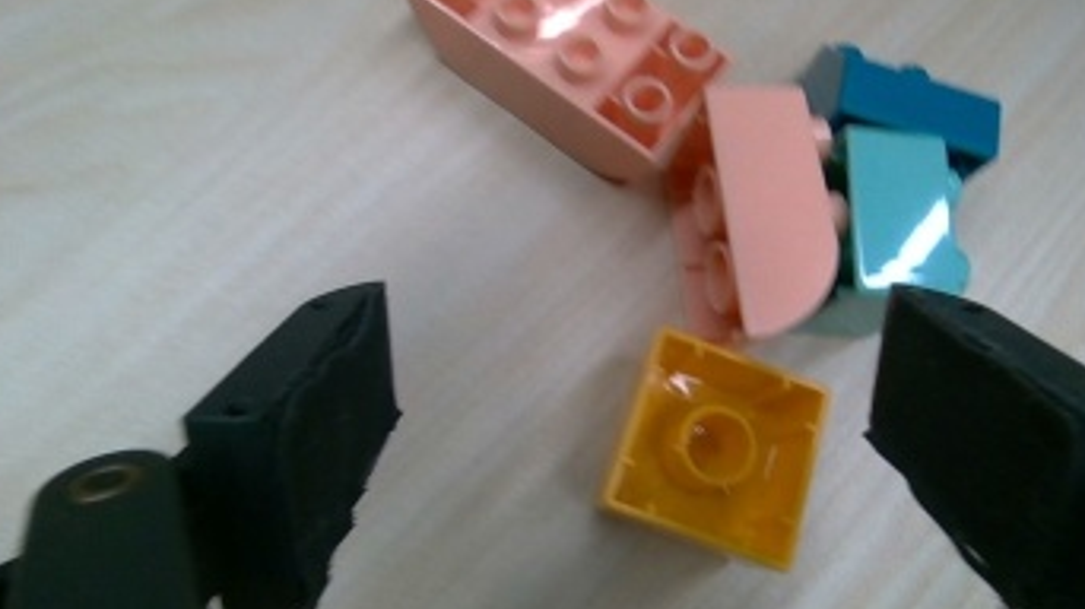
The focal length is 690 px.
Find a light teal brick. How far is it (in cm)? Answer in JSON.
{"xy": [902, 210], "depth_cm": 12.2}
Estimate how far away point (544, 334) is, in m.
0.141
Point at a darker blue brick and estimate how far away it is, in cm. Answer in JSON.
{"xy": [908, 93], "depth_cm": 13.1}
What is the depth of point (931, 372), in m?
0.084
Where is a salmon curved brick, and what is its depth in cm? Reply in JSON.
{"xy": [766, 204], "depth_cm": 12.0}
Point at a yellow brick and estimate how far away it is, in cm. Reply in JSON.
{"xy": [718, 445], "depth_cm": 11.9}
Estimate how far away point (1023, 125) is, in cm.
17.0
